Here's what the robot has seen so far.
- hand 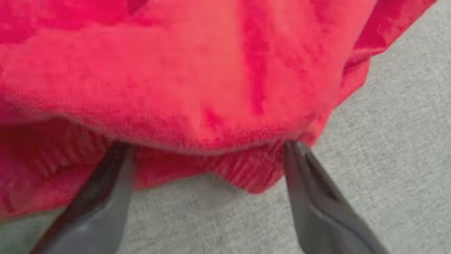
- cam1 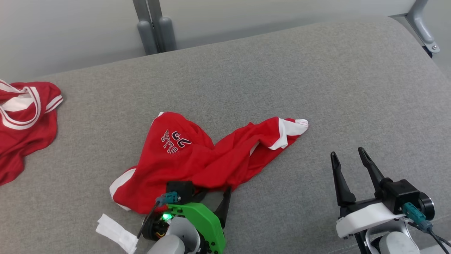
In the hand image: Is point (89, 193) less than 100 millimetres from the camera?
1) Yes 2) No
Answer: 1
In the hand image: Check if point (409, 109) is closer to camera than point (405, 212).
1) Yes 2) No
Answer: 2
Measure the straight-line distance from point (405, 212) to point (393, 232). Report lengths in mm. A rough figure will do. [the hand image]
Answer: 13 millimetres
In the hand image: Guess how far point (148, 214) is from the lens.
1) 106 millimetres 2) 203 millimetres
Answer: 1
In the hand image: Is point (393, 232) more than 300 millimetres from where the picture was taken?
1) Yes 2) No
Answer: 2
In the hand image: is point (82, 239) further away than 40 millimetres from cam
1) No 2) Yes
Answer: 2
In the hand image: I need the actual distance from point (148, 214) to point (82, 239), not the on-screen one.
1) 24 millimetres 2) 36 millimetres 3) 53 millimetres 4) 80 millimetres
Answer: 2
